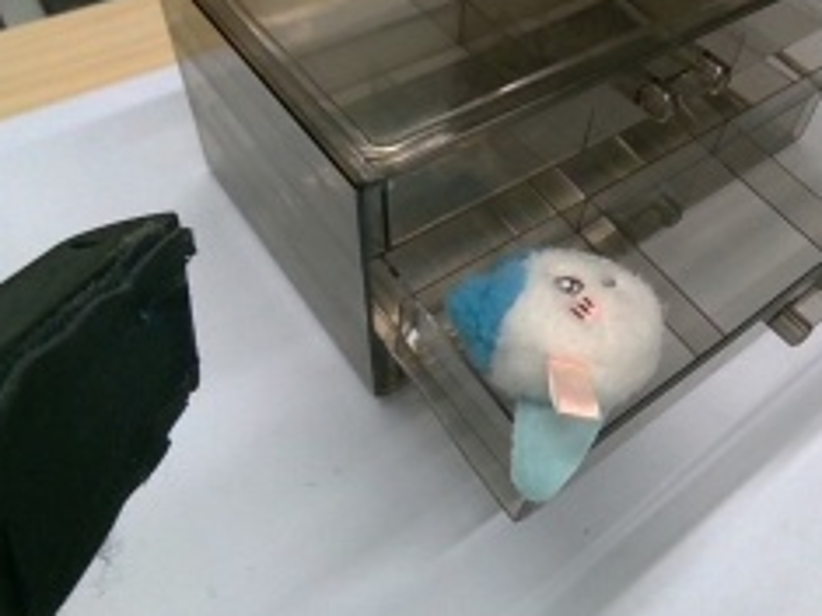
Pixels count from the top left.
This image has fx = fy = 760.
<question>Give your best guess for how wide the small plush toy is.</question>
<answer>4.6cm</answer>
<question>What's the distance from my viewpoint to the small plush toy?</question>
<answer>18.9cm</answer>
